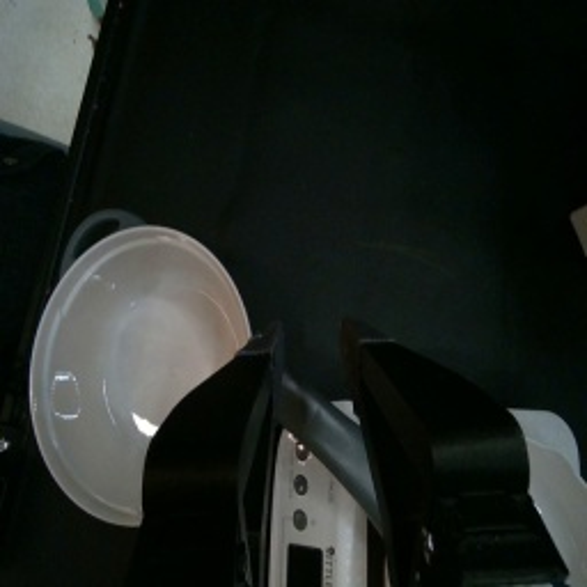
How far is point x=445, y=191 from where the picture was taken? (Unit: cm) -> about 28.1 centimeters
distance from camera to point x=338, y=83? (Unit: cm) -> about 29.2 centimeters
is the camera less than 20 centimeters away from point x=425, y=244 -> no
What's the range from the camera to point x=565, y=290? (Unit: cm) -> about 27.4 centimeters
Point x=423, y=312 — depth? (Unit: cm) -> about 26.3 centimeters
